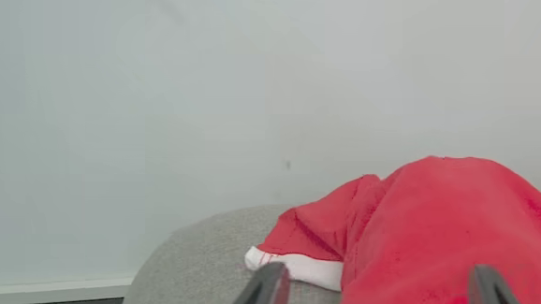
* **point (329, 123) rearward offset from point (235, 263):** 27.1 centimeters.
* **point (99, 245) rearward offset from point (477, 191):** 44.0 centimeters.
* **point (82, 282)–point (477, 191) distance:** 60.7 centimeters.
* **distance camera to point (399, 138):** 60.2 centimeters.
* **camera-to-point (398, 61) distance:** 55.9 centimeters.
